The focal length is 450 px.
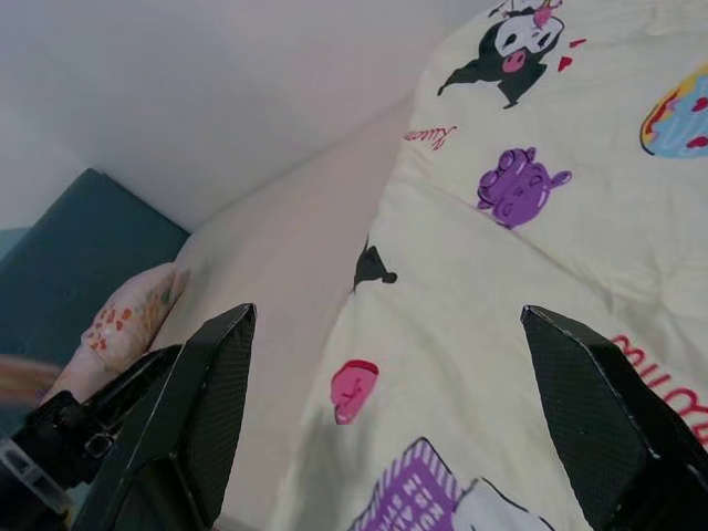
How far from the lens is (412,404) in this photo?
0.346 metres

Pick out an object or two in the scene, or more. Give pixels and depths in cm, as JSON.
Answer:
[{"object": "floral-patterned pillow", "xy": [123, 321], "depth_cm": 101.1}]

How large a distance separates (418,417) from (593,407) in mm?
268

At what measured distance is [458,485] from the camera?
0.281 meters

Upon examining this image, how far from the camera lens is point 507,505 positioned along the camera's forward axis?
0.253m

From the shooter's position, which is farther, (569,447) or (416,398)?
(416,398)

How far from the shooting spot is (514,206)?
16.68 inches

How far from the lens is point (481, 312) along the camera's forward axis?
371mm

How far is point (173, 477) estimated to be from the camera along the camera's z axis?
0.066 metres

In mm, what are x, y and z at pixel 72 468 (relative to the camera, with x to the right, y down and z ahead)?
(-168, 124, 266)

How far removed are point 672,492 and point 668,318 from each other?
24.7 centimetres

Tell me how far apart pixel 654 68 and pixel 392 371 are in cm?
36.3

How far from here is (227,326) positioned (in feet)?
0.305

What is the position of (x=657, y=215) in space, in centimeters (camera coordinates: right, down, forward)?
(21.2, -3.2, 31.3)

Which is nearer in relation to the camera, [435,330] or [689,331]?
[689,331]

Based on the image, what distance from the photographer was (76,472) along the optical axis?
267 millimetres

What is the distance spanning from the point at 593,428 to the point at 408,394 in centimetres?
28.5

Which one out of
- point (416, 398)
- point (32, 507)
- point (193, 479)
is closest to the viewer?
point (193, 479)
